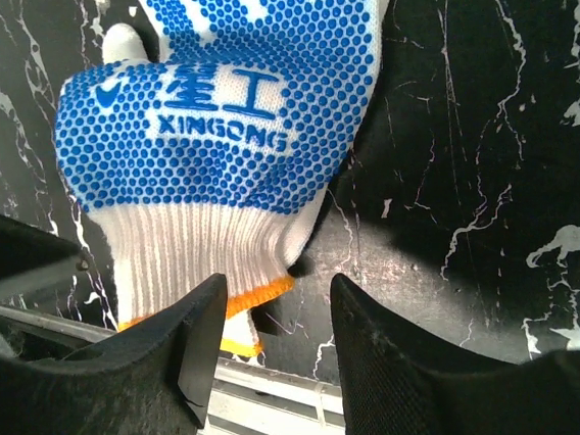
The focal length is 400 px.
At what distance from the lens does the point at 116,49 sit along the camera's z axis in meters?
0.208

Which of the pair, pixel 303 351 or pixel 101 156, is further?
pixel 303 351

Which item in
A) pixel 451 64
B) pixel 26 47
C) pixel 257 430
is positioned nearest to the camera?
pixel 451 64

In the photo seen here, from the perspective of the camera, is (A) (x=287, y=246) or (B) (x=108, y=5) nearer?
(A) (x=287, y=246)

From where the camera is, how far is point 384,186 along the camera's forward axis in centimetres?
16.1

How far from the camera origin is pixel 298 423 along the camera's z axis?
218 mm

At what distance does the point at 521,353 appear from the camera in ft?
0.487

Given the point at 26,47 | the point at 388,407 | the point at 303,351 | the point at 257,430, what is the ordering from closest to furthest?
the point at 388,407 < the point at 303,351 < the point at 257,430 < the point at 26,47

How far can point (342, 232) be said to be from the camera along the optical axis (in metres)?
0.176

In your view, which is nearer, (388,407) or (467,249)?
(388,407)

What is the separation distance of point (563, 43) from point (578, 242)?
63 mm

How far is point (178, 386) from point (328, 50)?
4.77 inches

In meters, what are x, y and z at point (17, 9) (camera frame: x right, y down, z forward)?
(-0.175, -0.134, 0.258)

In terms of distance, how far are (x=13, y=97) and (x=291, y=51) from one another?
0.790 ft

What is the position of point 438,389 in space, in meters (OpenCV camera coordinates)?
(0.018, 0.021, 0.049)

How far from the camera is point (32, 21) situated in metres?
0.253

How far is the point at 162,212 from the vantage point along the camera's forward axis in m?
0.154

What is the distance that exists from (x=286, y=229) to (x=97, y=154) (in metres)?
0.081

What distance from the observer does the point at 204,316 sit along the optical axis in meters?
0.107

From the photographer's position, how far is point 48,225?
0.304 metres

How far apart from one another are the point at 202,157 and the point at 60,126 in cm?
5.7

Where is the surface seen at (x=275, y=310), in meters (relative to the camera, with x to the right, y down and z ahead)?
(-0.008, 0.048, 0.206)

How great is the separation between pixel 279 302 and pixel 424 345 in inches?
5.07
